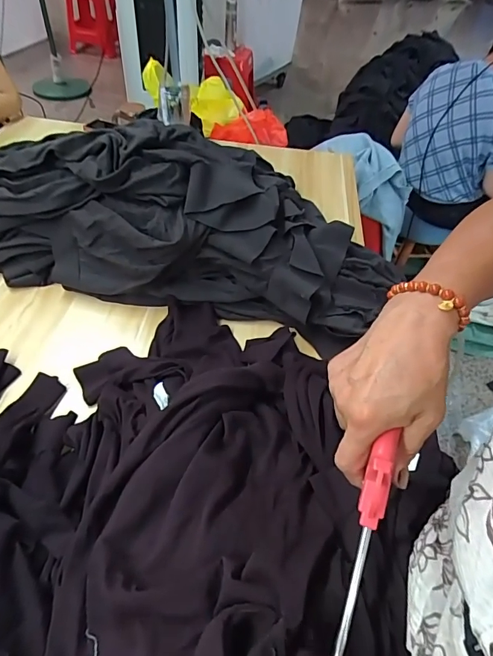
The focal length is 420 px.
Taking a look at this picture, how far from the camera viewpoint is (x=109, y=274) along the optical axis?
2.343ft

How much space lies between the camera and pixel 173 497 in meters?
0.409

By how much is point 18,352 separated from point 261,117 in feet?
3.064

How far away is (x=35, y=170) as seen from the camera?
72.4 cm

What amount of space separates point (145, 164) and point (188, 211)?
0.345 feet

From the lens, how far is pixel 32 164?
0.724m

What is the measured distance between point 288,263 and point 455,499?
44.7 centimetres

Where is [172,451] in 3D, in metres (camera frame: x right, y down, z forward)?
(-0.075, 0.125, 0.428)

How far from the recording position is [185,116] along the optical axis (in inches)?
42.85

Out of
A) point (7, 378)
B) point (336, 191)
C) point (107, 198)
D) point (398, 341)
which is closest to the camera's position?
point (398, 341)

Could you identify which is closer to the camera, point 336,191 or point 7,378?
point 7,378

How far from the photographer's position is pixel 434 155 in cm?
153.2

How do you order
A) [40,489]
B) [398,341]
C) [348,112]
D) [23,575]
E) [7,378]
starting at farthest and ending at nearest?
[348,112] → [7,378] → [40,489] → [23,575] → [398,341]

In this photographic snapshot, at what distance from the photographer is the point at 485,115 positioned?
1416mm

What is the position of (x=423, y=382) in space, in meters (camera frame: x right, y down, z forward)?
(0.122, 0.038, 0.289)

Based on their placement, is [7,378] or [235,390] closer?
[235,390]

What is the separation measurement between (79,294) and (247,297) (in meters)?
0.306

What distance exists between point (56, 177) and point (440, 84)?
4.771ft

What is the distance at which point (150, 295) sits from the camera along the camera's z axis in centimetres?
73.9

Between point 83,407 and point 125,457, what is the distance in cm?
19.7

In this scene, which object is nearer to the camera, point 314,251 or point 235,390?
point 235,390

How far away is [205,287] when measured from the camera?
72.5 cm

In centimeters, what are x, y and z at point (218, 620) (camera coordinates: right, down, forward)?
(-2.1, 22.2, 31.8)
